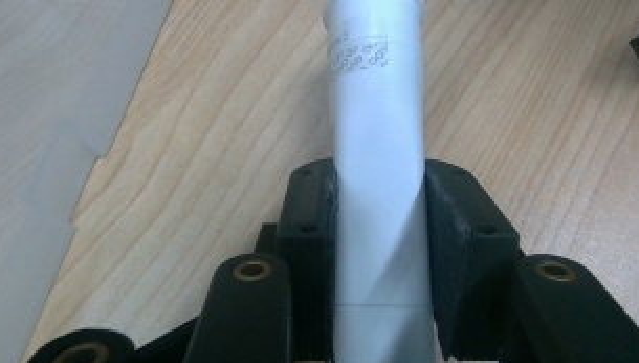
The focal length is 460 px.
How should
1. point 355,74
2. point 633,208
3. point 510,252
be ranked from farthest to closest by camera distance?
point 633,208, point 355,74, point 510,252

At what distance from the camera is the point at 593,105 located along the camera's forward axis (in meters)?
0.132

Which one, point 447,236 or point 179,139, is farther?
point 179,139

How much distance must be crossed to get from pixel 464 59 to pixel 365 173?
0.072 metres

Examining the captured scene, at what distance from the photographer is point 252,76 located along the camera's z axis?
0.473 ft

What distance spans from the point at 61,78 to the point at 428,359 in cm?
13.8

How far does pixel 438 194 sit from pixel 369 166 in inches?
0.58

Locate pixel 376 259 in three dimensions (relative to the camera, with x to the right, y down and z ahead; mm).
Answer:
(11, 15, 87)

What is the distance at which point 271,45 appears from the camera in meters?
0.149

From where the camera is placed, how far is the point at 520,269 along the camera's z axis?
0.070m

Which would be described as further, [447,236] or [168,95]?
[168,95]

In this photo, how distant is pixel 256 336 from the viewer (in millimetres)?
59

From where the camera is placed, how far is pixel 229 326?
0.200 ft

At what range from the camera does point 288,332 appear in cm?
6.0

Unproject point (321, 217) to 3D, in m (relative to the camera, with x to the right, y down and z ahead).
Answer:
(0.000, 0.006, 0.081)

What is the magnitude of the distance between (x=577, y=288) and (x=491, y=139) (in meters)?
0.071

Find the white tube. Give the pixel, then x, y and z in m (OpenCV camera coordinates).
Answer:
(373, 143), at (0.011, -0.008, 0.092)

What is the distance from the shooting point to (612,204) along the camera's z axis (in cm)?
11.9
